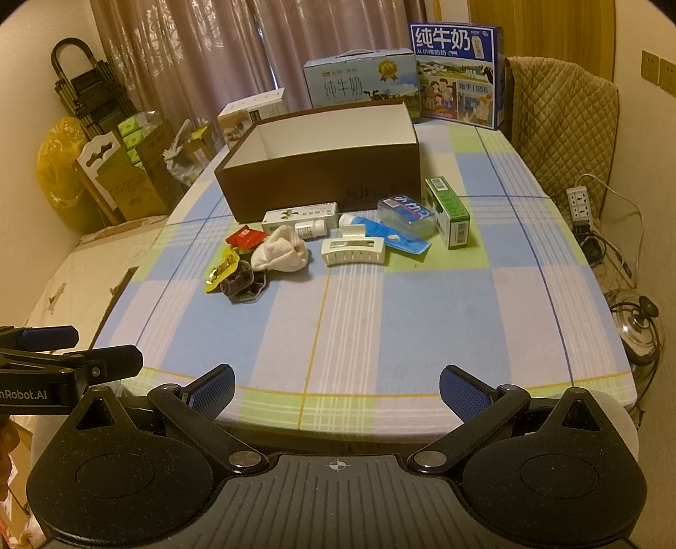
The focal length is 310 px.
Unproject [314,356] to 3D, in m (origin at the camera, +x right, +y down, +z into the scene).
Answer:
(-0.027, 0.073, 0.360)

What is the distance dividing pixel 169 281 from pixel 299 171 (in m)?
0.295

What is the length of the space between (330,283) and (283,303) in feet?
0.227

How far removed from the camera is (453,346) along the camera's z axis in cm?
33.3

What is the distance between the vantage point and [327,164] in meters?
0.463

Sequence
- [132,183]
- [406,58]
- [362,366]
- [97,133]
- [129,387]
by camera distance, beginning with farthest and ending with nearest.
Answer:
[97,133] → [132,183] → [406,58] → [129,387] → [362,366]

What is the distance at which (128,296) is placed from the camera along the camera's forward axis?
0.503 metres

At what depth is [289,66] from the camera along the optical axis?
1.380 m

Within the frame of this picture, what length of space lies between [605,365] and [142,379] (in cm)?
60.0

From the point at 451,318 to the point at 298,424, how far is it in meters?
0.210

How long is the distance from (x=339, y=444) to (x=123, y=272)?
1170 mm

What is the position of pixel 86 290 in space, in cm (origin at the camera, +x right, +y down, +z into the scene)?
(-108.3, -0.9, 104.9)

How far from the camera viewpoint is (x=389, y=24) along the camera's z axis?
111.8 cm

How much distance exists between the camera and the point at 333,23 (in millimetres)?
1194

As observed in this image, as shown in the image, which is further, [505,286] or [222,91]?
[222,91]

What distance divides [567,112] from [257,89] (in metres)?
1.555

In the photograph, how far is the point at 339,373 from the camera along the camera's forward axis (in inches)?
13.40

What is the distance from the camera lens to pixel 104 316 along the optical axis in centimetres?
91.3

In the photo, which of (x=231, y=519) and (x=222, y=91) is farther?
(x=222, y=91)

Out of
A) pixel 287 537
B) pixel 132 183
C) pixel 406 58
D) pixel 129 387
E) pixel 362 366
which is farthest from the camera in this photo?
pixel 132 183

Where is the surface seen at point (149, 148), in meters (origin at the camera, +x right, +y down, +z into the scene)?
(-0.851, -0.654, 1.137)

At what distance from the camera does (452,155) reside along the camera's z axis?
1.976ft

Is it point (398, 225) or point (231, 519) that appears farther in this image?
point (398, 225)
